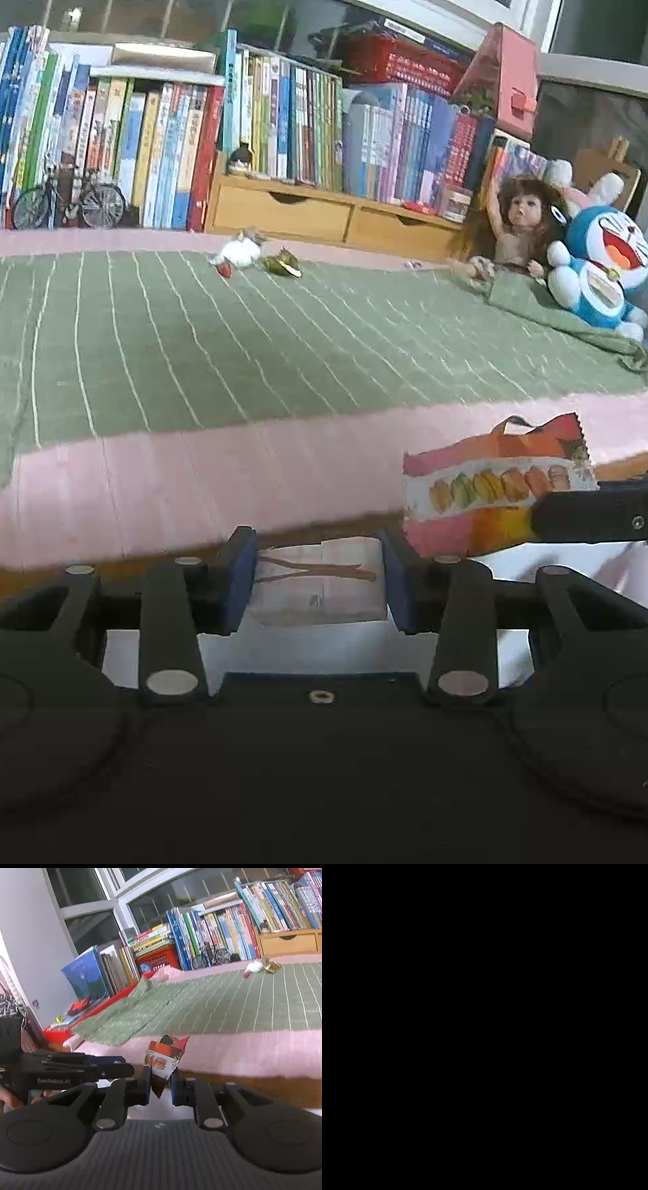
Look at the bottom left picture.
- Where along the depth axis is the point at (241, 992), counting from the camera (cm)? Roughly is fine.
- roughly 38 centimeters
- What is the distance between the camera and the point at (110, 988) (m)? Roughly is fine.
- roughly 0.71 meters
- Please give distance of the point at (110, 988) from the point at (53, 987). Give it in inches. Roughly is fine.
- roughly 11 inches
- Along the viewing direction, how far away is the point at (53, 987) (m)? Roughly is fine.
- roughly 0.70 meters
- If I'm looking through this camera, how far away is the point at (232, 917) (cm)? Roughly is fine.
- roughly 59 centimeters
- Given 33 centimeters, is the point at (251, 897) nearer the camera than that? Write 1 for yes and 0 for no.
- 0
